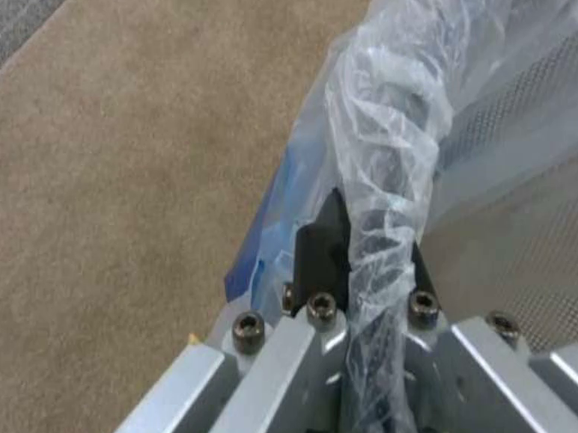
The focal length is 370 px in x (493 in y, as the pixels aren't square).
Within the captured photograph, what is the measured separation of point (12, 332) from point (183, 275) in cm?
17.1

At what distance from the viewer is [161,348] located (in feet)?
1.313

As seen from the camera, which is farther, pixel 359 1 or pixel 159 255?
pixel 359 1

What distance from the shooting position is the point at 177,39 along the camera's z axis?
57.3cm

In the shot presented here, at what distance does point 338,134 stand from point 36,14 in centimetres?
61.9

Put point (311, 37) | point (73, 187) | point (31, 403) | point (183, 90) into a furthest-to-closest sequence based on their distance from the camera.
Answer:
1. point (311, 37)
2. point (183, 90)
3. point (73, 187)
4. point (31, 403)

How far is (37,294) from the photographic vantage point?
40.9 cm

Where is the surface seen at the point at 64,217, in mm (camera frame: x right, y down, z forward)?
(-263, 1, 446)

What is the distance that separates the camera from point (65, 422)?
1.200ft

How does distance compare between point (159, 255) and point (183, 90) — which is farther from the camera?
point (183, 90)

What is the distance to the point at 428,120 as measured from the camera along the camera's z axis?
0.121m

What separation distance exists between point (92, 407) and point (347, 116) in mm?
367

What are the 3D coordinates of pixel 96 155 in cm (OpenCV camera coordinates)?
(-24.4, -5.9, 48.2)

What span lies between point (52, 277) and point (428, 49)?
1.426ft

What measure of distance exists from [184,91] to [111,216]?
0.172 meters

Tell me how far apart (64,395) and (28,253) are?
0.438 feet

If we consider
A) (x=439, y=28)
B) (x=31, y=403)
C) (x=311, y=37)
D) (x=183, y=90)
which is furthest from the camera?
(x=311, y=37)

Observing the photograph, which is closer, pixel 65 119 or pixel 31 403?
pixel 31 403

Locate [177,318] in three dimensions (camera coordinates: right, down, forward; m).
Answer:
(-0.122, 0.085, 0.413)

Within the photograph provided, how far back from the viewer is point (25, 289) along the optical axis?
1.344ft

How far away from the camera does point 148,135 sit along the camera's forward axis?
1.643ft

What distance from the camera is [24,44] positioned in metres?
0.537

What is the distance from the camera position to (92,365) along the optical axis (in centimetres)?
38.8
